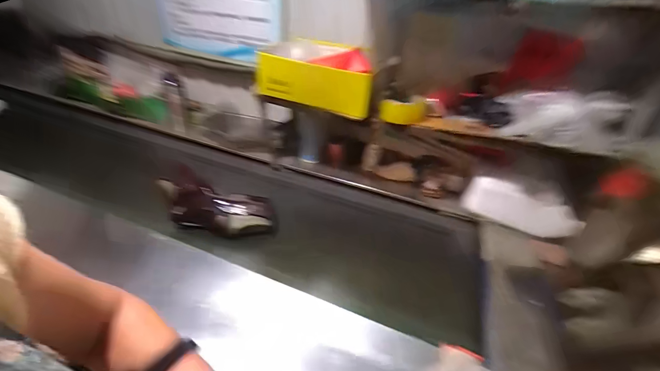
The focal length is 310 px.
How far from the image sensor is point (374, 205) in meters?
1.01

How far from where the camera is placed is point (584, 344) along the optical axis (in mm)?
602

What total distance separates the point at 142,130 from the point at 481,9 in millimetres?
1292

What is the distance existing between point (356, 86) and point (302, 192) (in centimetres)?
39.0

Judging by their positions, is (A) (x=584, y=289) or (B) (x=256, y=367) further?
(A) (x=584, y=289)

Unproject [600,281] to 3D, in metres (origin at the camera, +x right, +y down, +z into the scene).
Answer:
(0.622, 0.221, 0.715)

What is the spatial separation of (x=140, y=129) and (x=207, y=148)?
351 millimetres

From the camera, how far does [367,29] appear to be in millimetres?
898

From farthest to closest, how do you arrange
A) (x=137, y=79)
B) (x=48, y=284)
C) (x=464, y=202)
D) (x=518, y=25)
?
1. (x=137, y=79)
2. (x=464, y=202)
3. (x=518, y=25)
4. (x=48, y=284)

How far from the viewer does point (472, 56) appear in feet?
2.92

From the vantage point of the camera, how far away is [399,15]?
733 mm

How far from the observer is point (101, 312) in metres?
0.32

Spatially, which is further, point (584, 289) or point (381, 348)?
point (584, 289)

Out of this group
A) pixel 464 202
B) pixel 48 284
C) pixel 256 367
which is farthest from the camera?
pixel 464 202

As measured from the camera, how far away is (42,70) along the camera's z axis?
1301 mm

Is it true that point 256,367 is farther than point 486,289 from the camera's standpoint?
No

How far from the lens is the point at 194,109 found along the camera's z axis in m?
1.29

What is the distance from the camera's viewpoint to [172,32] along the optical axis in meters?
1.25

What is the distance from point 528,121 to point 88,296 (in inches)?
35.15

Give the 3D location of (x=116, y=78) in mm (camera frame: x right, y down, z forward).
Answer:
(-914, -455, 1328)

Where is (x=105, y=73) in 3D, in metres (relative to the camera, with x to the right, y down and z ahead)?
(-0.964, -0.480, 1.332)

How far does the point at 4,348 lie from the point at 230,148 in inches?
41.24

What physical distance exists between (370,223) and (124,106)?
3.661ft
